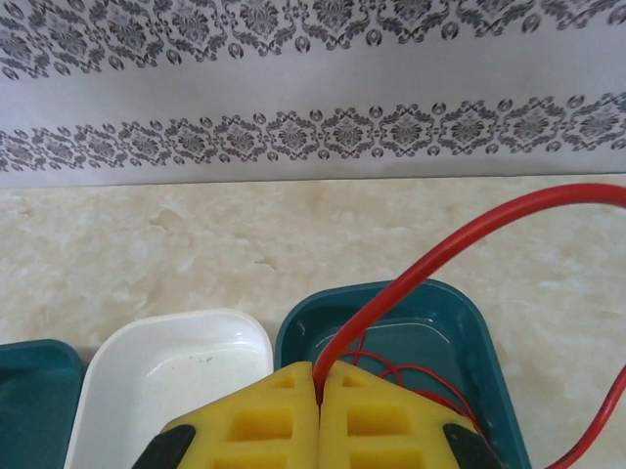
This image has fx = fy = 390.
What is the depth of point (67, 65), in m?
0.366
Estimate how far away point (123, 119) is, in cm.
42.0
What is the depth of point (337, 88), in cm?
35.9
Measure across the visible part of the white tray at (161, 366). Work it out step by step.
Actual span ≈ 16.3 cm
Edges: (71, 434), (247, 315)
Span in pixels = √((247 − 71)² + (434 − 315)²) = 212 px
